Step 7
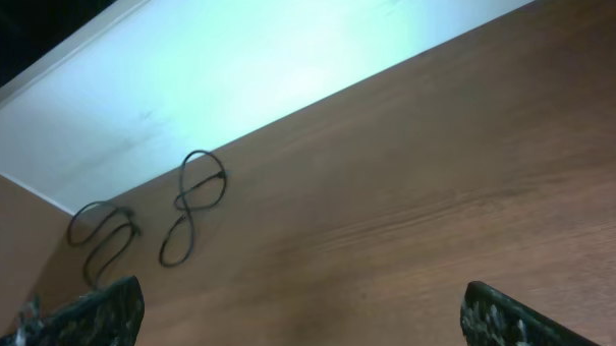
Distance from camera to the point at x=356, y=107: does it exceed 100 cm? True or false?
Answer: false
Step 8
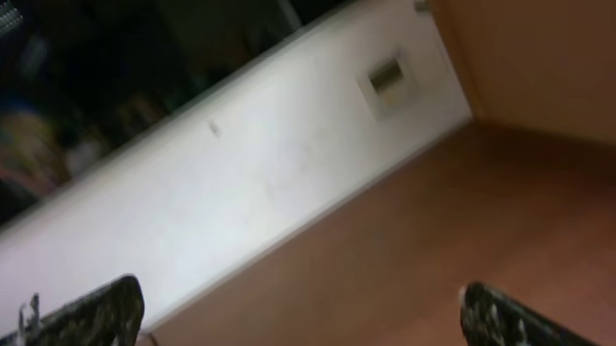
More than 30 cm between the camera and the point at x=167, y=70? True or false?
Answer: true
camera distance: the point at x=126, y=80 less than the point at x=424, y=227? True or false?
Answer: false
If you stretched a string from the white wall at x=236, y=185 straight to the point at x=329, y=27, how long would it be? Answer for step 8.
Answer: about 42.4 cm
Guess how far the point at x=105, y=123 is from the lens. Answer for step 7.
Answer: about 84.1 cm
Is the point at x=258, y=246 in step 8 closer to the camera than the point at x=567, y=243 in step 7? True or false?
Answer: false
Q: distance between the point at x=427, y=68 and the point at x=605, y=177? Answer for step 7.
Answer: about 38.0 cm
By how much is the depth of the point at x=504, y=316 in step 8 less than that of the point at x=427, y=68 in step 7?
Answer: 60.7 cm
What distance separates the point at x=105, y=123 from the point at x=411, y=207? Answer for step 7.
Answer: about 78.2 cm
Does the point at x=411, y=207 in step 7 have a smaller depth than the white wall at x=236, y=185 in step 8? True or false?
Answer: true
